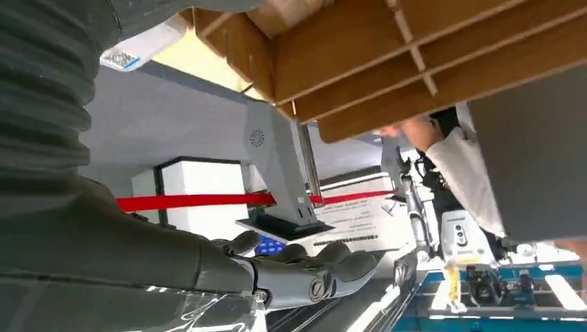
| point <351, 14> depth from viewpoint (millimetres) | 191 |
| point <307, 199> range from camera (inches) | 61 |
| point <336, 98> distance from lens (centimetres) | 22 |
